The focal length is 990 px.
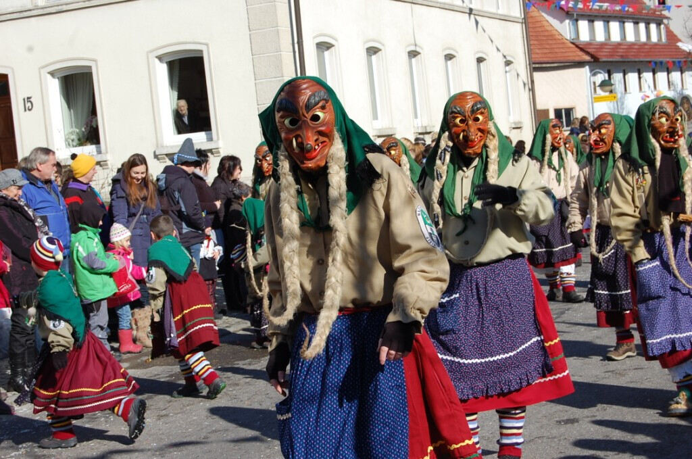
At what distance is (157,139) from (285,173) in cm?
1398

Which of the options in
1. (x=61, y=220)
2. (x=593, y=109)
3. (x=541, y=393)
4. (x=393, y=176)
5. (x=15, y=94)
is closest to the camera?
(x=393, y=176)

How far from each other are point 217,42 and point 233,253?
8.29 m

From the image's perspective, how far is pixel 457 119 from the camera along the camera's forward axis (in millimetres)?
5441

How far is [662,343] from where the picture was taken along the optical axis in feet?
20.3

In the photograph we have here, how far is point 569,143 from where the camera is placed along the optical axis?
12.4 metres

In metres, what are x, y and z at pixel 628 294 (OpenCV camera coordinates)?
(2.25, 0.52, 7.88)

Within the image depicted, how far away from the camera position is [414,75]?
73.5 ft

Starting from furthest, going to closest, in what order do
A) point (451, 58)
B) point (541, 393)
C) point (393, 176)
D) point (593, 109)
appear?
point (593, 109) > point (451, 58) > point (541, 393) > point (393, 176)

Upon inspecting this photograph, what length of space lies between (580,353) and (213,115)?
33.6 feet

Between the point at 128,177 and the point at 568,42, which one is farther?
the point at 568,42

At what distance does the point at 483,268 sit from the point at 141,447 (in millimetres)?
2807

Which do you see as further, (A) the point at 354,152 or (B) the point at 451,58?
(B) the point at 451,58

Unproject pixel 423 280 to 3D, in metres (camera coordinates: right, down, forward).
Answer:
(0.27, 0.18, 3.49)

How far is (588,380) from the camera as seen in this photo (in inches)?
288

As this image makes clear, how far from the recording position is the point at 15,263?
9.07 m

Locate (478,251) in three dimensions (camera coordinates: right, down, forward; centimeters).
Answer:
(71, 12, 531)

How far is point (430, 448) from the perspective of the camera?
3723mm

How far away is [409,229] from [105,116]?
14860 millimetres

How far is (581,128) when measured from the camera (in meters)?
21.5

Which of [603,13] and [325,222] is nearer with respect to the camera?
[325,222]

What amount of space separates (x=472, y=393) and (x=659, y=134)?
2.21 meters

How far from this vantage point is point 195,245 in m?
10.8
